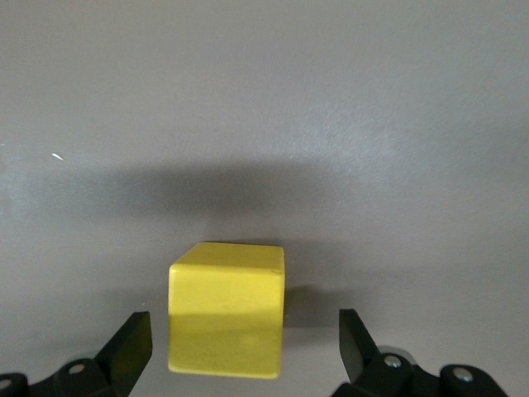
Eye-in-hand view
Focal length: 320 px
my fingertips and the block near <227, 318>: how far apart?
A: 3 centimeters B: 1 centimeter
A: 3 centimeters
